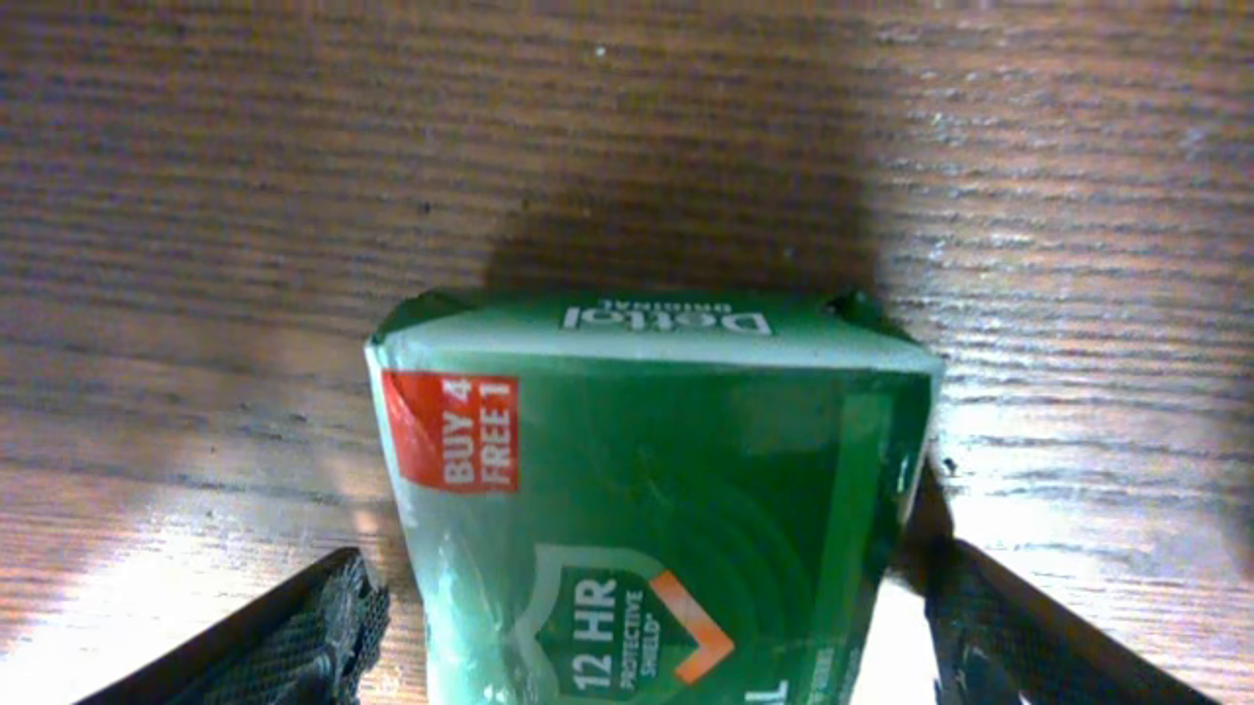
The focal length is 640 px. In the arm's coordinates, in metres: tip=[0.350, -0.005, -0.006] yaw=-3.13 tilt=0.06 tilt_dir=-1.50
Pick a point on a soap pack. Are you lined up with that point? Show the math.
Soap pack: at (647, 470)
Where the gripper would land: (620, 564)
Error right in the picture ≈ 0.003 m
Error up in the picture ≈ 0.035 m
Picture right, in the arm's axes = (cos(yaw), sin(yaw)) = (cos(-3.13), sin(-3.13)) = (-1.000, -0.012)
Picture up, in the arm's axes = (-sin(yaw), cos(yaw)) = (0.012, -1.000)
Move = error right · picture right + error up · picture up = 0.003 · (-1.000, -0.012) + 0.035 · (0.012, -1.000) = (-0.003, -0.035) m
New position = tip + move = (0.350, -0.005) + (-0.003, -0.035) = (0.347, -0.040) m
Distance to move = √((-0.003)² + (-0.035)²) = 0.035 m
Lined up (within 0.02 m)? 0.035 ≥ 0.02, so no
